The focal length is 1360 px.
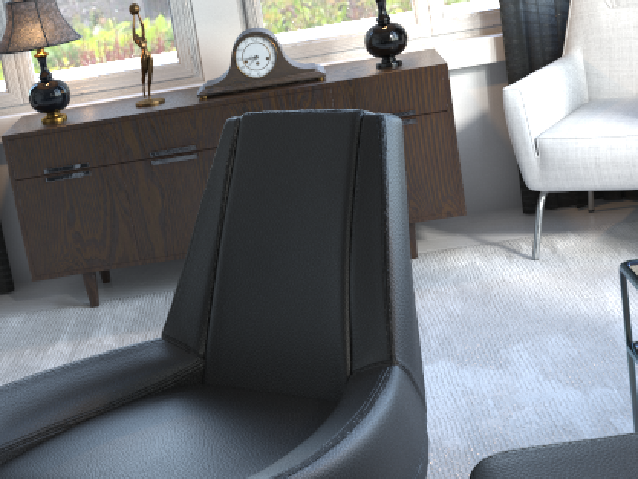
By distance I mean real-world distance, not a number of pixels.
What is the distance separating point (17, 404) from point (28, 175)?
1939mm

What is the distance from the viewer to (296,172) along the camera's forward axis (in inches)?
97.3

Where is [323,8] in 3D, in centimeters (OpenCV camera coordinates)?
(1, -78, 462)

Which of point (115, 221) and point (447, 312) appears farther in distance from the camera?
point (115, 221)

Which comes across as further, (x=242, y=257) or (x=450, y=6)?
(x=450, y=6)

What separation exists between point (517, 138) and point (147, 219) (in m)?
1.17

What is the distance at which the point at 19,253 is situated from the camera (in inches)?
188

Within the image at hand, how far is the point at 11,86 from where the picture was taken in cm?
463

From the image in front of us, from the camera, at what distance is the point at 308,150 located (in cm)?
246

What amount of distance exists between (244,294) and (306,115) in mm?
350

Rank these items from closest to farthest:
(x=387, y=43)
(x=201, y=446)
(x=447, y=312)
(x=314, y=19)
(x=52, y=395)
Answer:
1. (x=201, y=446)
2. (x=52, y=395)
3. (x=447, y=312)
4. (x=387, y=43)
5. (x=314, y=19)

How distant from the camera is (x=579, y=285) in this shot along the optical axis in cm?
387

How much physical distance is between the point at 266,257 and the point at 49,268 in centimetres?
197

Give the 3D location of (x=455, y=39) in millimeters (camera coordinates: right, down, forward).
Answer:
(455, -676, 4644)

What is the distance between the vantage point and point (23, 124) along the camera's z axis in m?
4.34

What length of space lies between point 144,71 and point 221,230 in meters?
1.84

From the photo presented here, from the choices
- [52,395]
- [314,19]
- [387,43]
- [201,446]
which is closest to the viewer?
[201,446]

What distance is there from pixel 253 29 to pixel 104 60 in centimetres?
65

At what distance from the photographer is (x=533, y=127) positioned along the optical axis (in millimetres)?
4052

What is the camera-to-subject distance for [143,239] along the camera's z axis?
14.0 ft

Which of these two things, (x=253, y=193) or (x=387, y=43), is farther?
(x=387, y=43)

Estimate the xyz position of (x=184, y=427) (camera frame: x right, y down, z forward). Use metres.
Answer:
(-0.23, 0.32, 2.30)

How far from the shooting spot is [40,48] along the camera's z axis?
13.5 ft
